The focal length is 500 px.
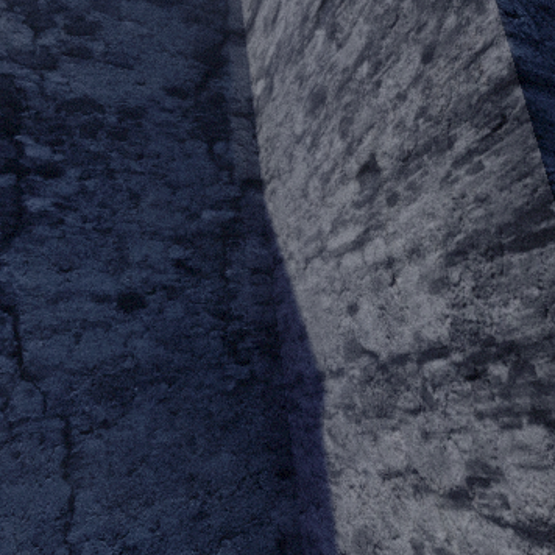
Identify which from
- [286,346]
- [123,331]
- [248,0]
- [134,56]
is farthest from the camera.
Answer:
[248,0]

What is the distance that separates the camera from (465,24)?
205cm

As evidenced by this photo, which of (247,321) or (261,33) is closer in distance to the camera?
(247,321)

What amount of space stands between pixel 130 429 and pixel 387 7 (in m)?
2.95

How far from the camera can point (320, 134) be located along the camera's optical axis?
3.25 meters

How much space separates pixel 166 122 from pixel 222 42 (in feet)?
3.52

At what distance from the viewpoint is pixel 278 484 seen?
11.6 feet

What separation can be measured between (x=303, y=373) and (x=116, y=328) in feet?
4.35

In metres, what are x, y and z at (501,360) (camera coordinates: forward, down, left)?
(1.88, 0.32, -0.85)

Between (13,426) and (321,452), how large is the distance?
6.24ft

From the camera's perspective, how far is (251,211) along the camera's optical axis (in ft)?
13.5

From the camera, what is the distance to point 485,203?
1947mm

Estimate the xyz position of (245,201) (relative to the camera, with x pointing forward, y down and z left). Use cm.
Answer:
(413, -63, 26)

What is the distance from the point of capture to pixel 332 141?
3.10m

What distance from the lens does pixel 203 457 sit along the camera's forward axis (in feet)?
11.2

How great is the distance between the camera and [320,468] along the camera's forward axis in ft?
10.6

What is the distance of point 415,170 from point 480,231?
1.71 ft

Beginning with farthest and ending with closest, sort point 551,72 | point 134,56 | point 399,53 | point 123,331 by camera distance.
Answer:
point 134,56 > point 123,331 > point 399,53 > point 551,72

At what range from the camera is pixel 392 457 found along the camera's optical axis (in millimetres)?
2517

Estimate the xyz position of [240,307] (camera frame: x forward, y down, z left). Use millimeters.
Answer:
(3832, 230, 276)

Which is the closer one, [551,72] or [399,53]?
[551,72]

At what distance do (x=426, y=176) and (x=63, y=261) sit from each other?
249cm

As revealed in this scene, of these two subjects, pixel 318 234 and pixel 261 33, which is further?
pixel 261 33
